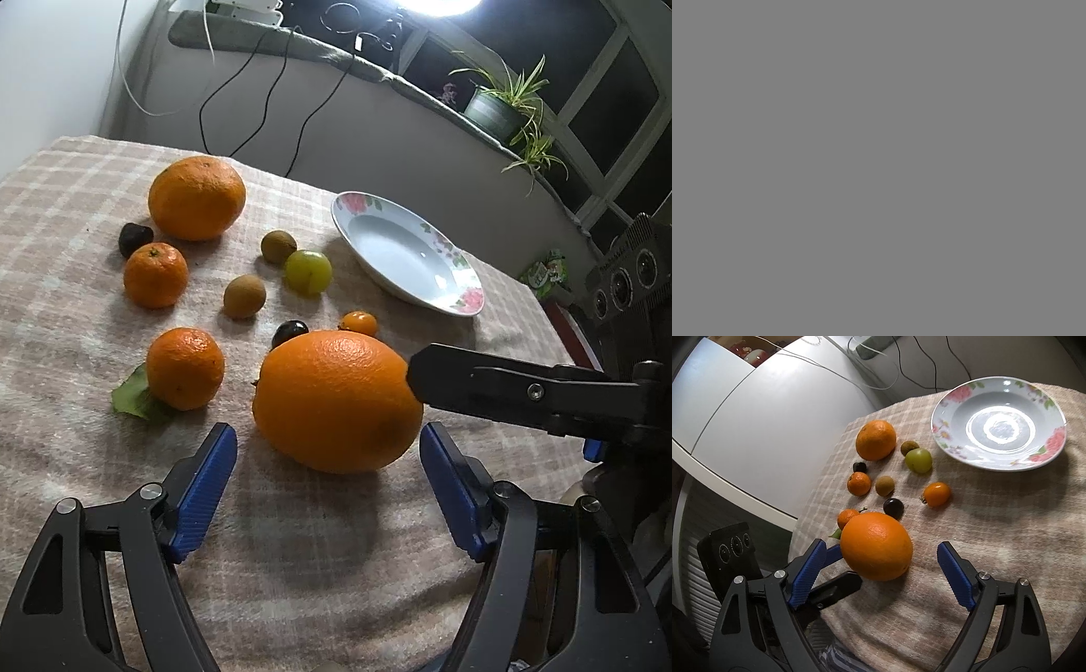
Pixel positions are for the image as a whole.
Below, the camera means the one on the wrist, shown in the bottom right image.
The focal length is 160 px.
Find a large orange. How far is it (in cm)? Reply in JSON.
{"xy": [876, 545], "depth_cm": 12.4}
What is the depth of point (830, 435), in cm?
47.1
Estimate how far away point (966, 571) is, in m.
0.071
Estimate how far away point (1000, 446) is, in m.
0.133
